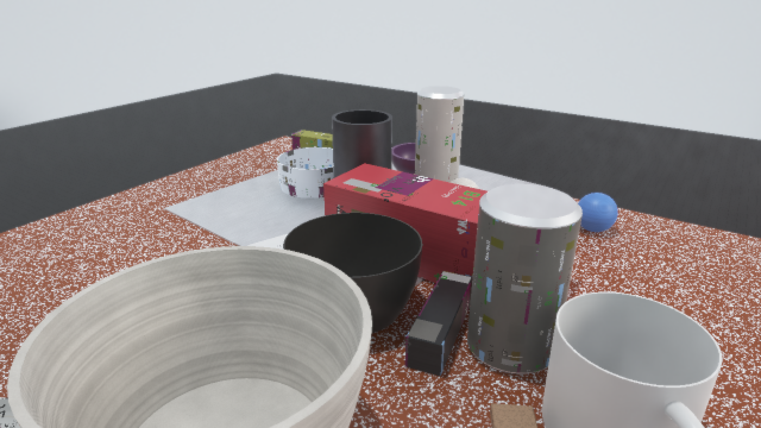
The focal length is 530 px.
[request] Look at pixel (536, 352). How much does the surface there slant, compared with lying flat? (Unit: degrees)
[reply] 90°
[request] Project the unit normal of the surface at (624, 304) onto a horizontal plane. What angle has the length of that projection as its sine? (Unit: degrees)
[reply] 90°
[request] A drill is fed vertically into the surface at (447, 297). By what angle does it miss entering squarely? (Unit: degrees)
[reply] 0°
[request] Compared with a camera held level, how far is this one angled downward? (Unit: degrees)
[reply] 25°
